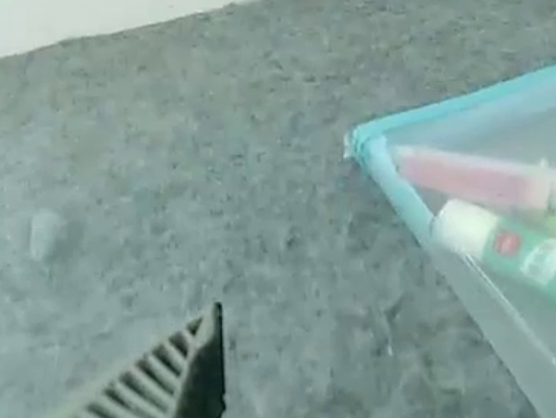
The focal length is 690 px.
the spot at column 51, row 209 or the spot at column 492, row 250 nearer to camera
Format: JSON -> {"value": "spot at column 492, row 250"}
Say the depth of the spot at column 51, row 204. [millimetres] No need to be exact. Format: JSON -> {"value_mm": 308}
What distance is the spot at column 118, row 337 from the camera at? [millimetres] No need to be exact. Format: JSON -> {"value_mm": 252}
